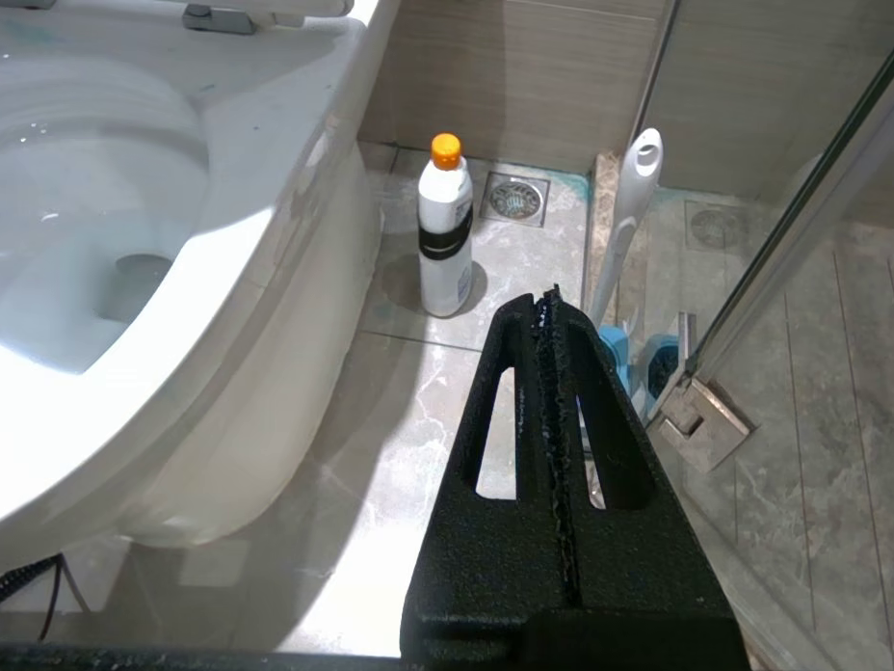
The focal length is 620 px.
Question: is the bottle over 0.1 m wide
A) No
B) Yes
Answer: A)

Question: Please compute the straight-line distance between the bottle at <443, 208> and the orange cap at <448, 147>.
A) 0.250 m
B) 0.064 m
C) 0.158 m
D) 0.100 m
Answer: B)

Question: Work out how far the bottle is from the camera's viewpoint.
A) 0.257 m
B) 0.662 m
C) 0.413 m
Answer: B)

